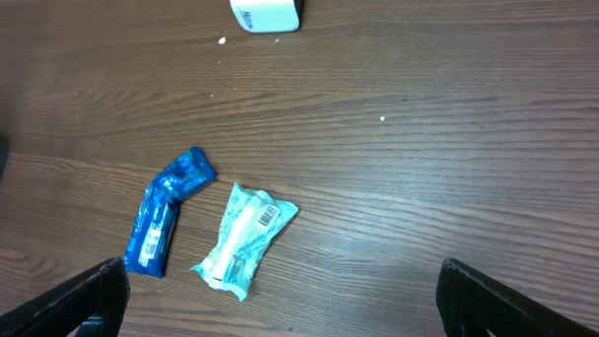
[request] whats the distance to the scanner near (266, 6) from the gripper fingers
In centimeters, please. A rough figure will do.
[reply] 39 centimeters
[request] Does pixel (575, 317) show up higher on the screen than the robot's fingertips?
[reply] no
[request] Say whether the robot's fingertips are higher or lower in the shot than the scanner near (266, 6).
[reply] lower
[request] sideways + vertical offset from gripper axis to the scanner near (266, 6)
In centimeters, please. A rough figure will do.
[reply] 2 centimeters left; 8 centimeters up
